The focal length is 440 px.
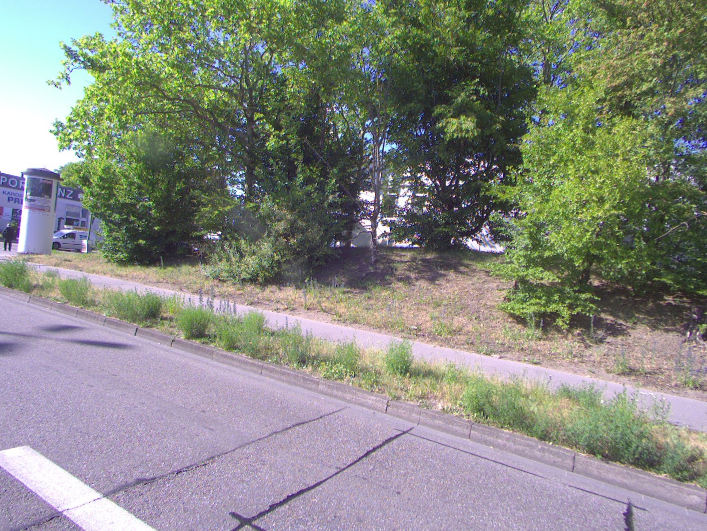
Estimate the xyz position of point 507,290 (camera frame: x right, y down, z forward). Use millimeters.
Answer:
(3862, 600, 10981)

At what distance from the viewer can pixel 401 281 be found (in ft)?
43.2

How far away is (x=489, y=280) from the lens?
12.5 metres

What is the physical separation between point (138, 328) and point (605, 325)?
9.67 m

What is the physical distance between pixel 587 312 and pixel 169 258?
14.8 metres

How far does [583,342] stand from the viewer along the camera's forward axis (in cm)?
922

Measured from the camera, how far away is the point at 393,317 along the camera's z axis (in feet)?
34.8

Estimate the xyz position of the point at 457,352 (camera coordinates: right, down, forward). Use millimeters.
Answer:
(2077, 1677, 8755)

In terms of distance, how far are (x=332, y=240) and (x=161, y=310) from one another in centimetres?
789

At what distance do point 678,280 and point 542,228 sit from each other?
12.5ft

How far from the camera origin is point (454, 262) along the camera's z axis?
560 inches

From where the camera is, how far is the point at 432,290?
1227cm

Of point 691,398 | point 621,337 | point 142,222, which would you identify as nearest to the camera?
point 691,398

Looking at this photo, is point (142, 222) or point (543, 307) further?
point (142, 222)

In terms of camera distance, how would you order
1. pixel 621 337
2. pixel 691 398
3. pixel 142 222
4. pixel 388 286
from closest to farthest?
1. pixel 691 398
2. pixel 621 337
3. pixel 388 286
4. pixel 142 222

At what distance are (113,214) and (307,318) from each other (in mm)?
11561

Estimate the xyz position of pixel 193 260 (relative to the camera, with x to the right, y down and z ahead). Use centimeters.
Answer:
(-634, -20, 1715)

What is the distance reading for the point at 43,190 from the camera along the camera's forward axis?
20.7 metres

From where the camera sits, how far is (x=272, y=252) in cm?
1379

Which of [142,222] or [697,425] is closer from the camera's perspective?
[697,425]

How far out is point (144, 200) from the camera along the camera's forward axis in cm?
1664

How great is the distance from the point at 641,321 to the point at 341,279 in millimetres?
7783

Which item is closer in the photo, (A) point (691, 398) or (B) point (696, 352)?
(A) point (691, 398)
